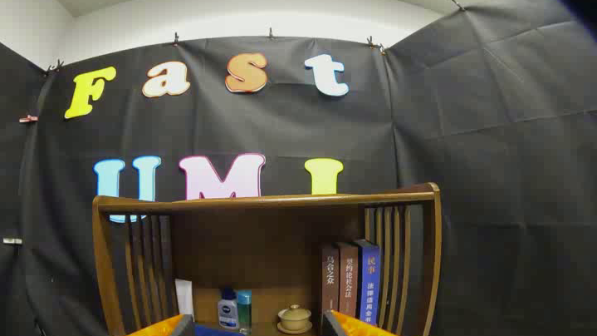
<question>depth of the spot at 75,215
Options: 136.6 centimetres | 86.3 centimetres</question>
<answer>86.3 centimetres</answer>
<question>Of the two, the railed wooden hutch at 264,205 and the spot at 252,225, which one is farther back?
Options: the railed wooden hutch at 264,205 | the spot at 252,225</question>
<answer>the spot at 252,225</answer>
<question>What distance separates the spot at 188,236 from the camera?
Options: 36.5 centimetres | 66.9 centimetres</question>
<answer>66.9 centimetres</answer>
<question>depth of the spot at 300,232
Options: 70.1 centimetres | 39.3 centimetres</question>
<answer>70.1 centimetres</answer>
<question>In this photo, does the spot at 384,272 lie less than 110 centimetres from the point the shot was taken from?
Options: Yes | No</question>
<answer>Yes</answer>
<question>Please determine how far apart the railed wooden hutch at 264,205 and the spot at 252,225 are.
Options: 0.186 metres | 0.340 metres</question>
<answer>0.340 metres</answer>
